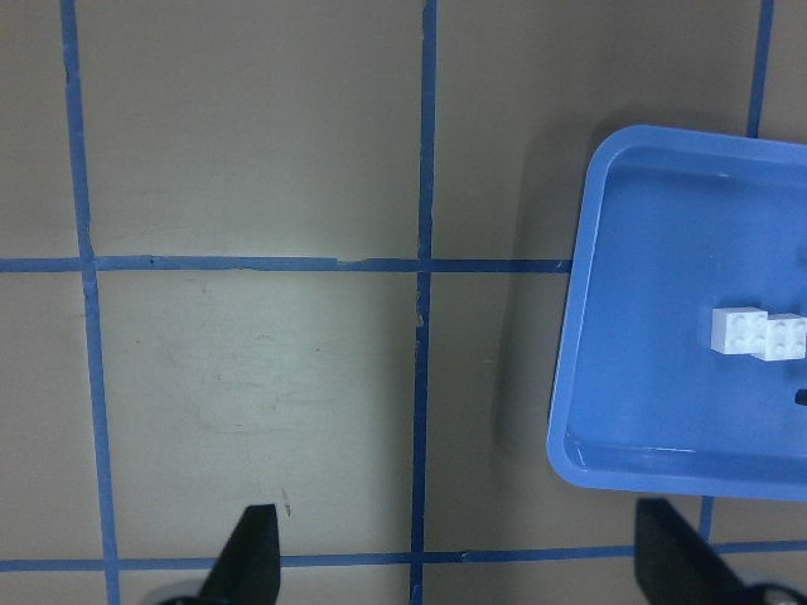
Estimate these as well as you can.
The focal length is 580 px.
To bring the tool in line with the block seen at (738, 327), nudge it right.
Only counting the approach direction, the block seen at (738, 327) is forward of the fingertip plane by 27.9 centimeters.
